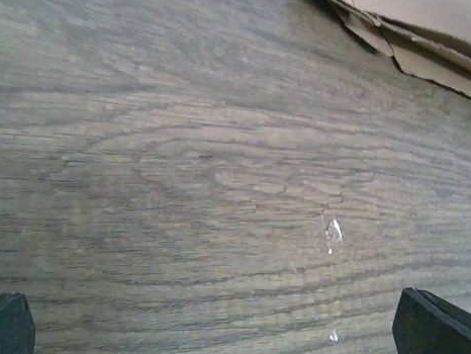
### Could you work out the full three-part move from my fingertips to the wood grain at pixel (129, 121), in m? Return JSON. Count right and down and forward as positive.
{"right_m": -0.043, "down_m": -0.008, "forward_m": 0.126}

